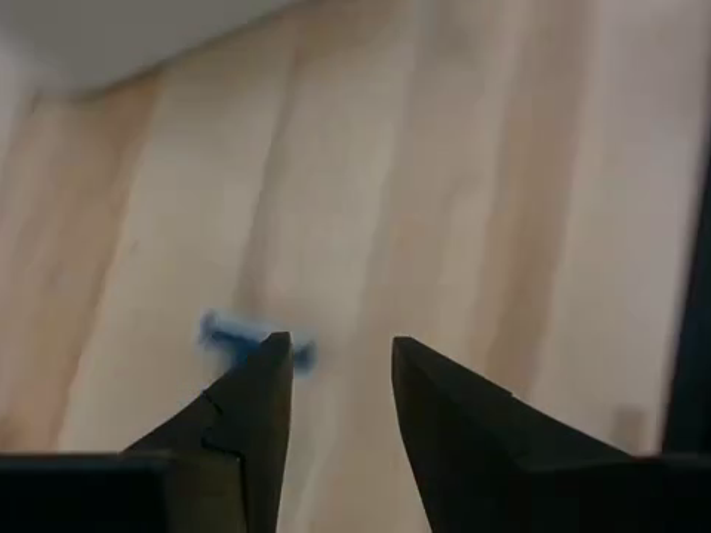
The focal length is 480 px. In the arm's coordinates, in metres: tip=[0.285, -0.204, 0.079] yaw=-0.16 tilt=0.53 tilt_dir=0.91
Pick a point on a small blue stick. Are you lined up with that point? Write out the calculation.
Small blue stick: at (240, 333)
Spot straight below the gripper: (278, 343)
Gap right in the image ≈ -0.015 m
Gap up in the image ≈ 0.004 m
Image right, in the arm's axes = (cos(yaw), sin(yaw)) = (cos(-0.16), sin(-0.16)) = (0.987, -0.159)
Image up, in the arm's axes = (-sin(yaw), cos(yaw)) = (0.159, 0.987)
Move = gap right × image right + gap up × image up = -0.015 × (0.987, -0.159) + 0.004 × (0.159, 0.987) = (-0.014, 0.006) m
Target = tip + move = (0.285, -0.204) + (-0.014, 0.006) = (0.271, -0.198) m
Distance to move = √((-0.014)² + 0.006²) = 0.015 m
Lined up (within 0.02 m)? 0.015 < 0.02, so yes
